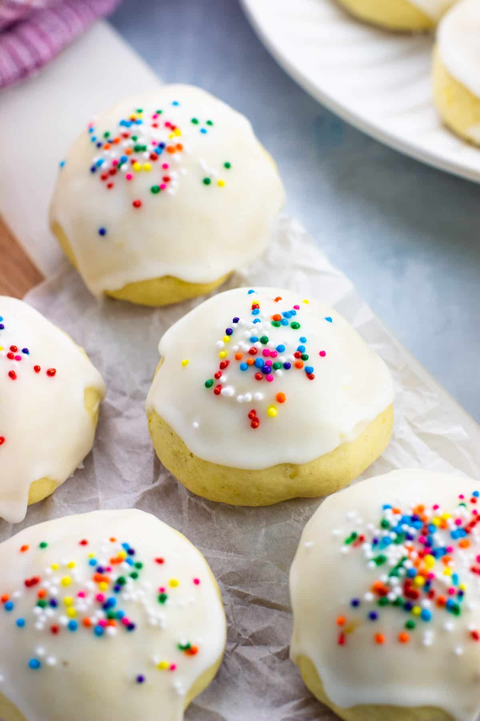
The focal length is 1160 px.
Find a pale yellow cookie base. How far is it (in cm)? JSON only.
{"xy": [271, 476], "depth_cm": 22.3}
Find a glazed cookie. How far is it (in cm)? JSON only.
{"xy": [268, 398], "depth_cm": 22.0}
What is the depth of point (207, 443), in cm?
22.3
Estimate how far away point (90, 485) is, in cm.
23.8
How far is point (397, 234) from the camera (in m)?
0.275
